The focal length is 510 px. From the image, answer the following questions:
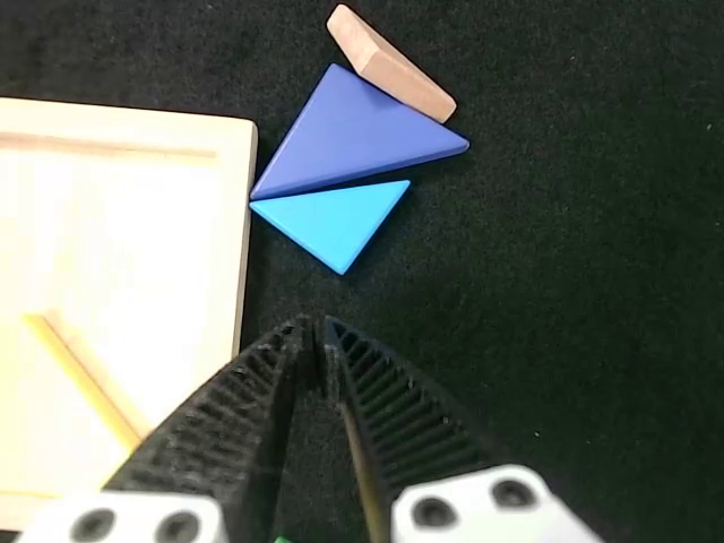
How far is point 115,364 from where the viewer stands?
154 mm

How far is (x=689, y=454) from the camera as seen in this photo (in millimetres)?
158

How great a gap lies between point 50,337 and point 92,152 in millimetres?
57

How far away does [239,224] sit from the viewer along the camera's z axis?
0.509ft

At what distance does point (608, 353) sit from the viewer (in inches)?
6.31

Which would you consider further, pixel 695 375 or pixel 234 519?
pixel 695 375

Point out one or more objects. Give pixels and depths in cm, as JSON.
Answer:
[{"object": "light blue triangle", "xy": [334, 216], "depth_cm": 15.5}, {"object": "dark blue triangle", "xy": [352, 140], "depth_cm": 15.6}]

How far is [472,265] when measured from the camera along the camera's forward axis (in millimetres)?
162

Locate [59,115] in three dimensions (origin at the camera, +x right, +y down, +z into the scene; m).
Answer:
(-0.090, -0.045, 0.157)

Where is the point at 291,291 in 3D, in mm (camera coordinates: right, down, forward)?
(-20, 9, 160)

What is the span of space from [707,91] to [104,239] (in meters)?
0.199

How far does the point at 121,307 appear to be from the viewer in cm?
15.5

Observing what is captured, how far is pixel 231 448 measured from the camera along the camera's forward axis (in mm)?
91

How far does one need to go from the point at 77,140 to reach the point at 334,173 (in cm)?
7.9

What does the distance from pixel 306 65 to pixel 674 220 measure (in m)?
0.128

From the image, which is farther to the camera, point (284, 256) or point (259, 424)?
point (284, 256)

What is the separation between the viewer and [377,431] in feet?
0.318
